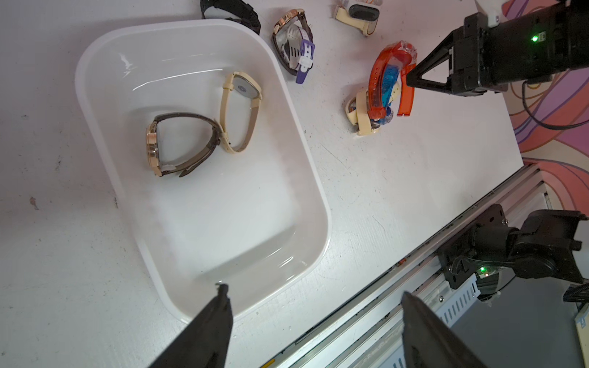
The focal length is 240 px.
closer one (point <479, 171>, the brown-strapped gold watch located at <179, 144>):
brown-strapped gold watch located at <179, 144>
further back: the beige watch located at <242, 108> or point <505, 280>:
point <505, 280>
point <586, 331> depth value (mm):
544
